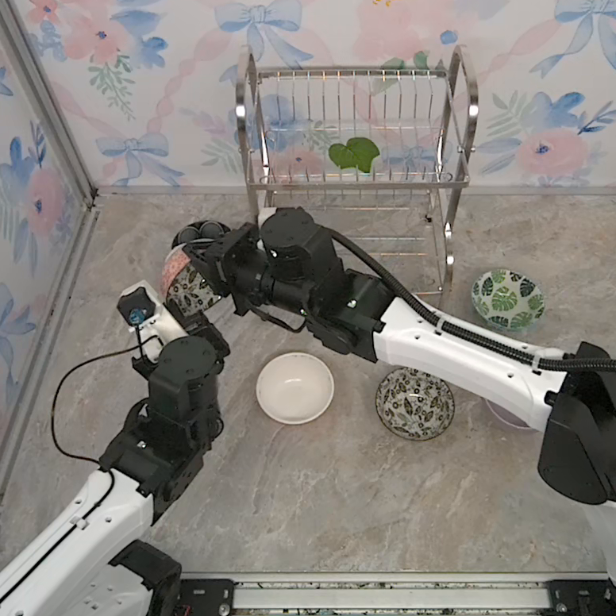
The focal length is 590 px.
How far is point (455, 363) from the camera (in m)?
0.558
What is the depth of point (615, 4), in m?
0.963
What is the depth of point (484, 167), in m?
1.232
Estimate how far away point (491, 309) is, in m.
1.038
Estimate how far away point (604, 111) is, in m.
1.128
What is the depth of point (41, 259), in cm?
109.8
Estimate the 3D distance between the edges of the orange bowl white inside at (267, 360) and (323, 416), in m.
0.121
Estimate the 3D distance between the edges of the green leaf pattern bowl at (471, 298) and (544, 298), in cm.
12.4
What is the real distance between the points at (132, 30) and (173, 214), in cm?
35.8
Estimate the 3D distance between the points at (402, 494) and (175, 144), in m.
0.769
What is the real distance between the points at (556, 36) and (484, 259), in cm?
40.8
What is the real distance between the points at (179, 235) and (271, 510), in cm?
50.6
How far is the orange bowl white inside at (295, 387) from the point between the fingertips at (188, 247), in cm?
30.8
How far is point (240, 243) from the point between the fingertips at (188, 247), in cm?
10.9
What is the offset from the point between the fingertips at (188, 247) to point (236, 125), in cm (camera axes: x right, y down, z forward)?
5.4, -16.4, 4.2
